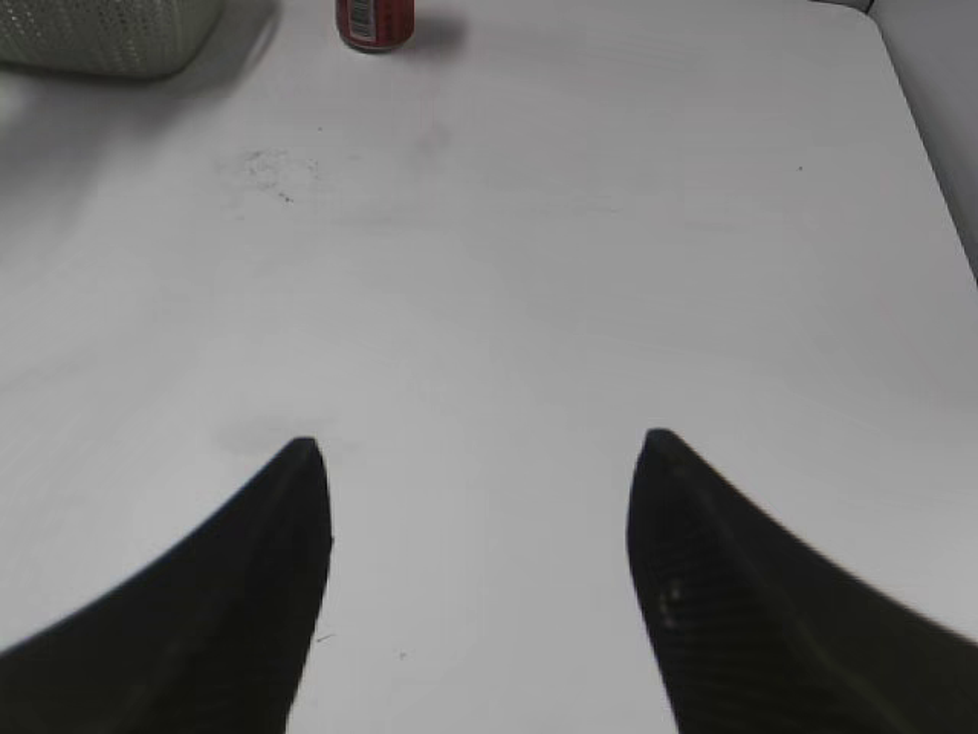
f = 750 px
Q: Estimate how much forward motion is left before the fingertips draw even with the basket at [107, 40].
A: ~38.7 cm.
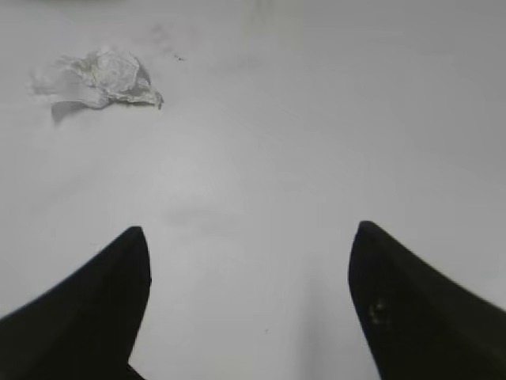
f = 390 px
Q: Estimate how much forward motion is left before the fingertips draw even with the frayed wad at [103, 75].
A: ~26.7 cm.
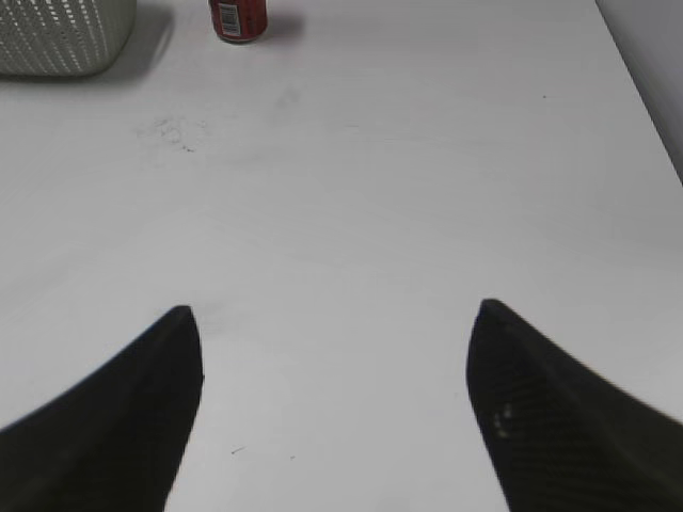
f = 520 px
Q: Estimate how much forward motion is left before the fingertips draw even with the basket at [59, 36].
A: ~37.5 cm.
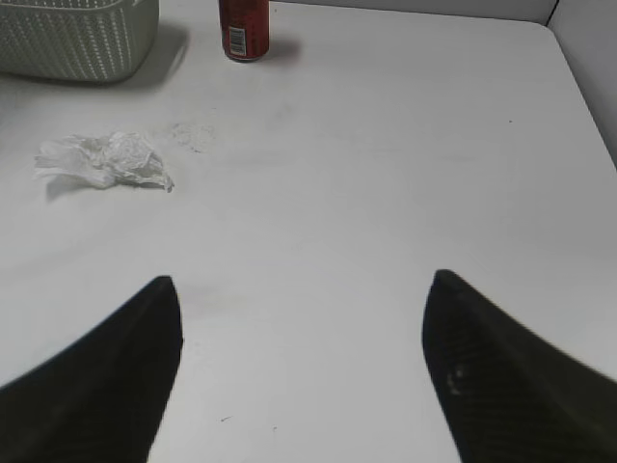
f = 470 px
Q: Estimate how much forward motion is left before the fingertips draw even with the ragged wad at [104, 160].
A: ~31.0 cm.
